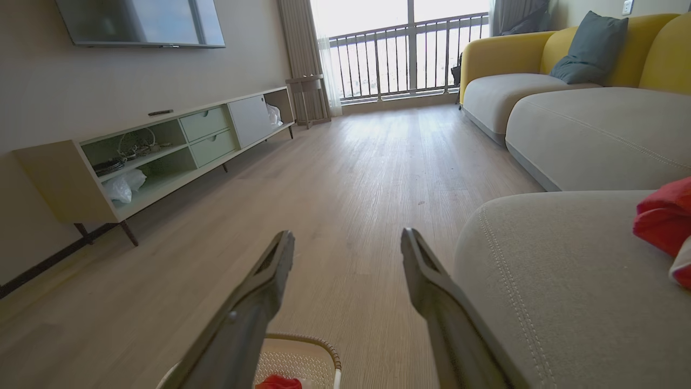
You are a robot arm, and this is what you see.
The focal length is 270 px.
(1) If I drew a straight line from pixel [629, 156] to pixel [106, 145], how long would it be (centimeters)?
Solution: 190.3 cm.
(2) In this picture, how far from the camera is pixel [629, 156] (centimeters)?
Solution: 60.8 cm.
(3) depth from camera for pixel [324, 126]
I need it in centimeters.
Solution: 293.9 cm.
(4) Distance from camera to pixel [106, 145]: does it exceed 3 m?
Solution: No.
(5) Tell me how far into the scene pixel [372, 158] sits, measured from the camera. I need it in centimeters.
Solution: 175.7 cm.
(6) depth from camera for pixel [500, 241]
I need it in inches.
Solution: 14.9 in.
